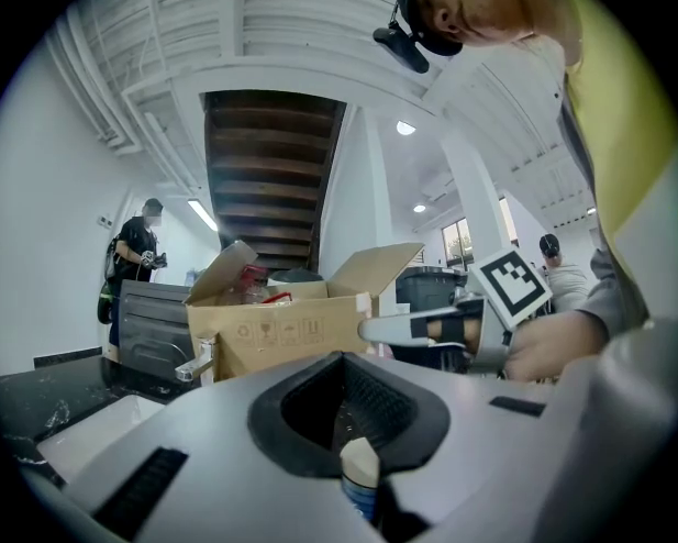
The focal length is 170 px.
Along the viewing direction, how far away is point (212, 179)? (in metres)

1.38 metres

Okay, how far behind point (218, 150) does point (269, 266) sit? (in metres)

1.20 metres

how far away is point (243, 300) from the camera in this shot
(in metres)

0.69 metres

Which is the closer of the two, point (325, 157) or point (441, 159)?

point (325, 157)

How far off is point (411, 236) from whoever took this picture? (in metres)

8.25 metres

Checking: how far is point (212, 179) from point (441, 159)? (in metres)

5.97 metres

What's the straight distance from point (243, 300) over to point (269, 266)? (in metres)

1.88 metres

